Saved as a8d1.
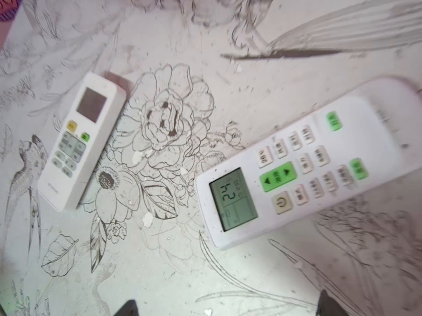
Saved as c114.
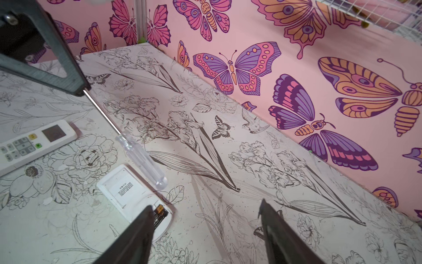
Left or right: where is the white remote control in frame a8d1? right
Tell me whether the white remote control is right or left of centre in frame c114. left
